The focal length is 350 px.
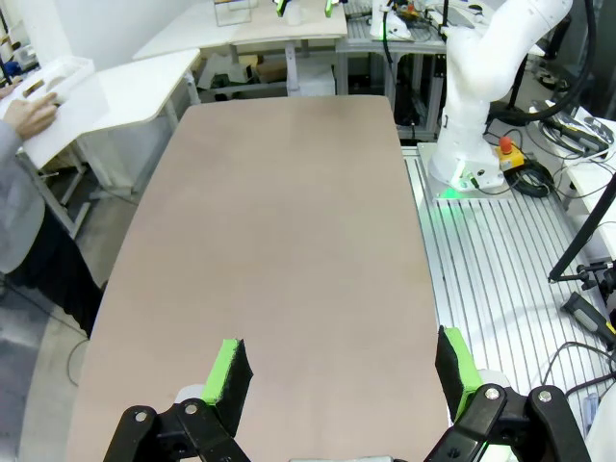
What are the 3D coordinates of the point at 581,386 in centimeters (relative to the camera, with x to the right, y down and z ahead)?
(56.1, 30.5, 51.5)

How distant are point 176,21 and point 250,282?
2626 mm

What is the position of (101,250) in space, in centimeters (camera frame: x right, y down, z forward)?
(-124.4, 7.3, 183.3)

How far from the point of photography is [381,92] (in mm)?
2290

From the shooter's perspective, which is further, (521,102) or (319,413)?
(521,102)

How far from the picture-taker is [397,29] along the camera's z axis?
1.687 metres

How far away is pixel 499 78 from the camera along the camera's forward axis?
0.593m

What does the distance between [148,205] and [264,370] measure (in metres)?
0.466

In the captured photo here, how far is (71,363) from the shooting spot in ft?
4.562

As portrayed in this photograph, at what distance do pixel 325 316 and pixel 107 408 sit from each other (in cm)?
39.5

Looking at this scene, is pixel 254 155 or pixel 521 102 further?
pixel 521 102

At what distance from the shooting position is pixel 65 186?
87.22 inches

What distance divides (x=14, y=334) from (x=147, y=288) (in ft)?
5.821

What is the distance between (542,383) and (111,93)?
1705 mm

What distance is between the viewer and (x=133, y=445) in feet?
0.238

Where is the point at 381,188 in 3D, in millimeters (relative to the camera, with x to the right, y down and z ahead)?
(150, -105, 714)

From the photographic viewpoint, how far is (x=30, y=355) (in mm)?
1408

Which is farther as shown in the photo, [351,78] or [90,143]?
[351,78]

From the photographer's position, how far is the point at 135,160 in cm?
211.2

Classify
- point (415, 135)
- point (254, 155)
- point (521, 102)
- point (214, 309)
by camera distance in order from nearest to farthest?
point (214, 309), point (254, 155), point (415, 135), point (521, 102)

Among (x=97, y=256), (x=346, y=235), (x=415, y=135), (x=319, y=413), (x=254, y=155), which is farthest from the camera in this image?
(x=415, y=135)

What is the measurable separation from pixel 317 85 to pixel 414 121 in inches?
29.34

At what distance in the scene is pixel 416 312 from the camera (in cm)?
53.4
